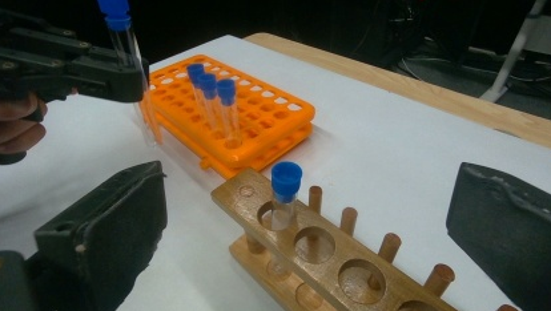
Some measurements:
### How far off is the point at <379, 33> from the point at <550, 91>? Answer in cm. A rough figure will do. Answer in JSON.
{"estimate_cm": 92}

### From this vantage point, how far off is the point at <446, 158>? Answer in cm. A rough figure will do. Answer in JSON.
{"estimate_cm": 32}

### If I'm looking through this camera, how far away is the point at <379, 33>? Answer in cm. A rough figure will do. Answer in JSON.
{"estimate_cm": 153}

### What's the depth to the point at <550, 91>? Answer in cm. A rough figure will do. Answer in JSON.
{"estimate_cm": 148}

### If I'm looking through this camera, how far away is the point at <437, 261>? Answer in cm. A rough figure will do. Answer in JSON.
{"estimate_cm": 23}

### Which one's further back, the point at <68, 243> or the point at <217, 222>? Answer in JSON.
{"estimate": "point at <217, 222>"}

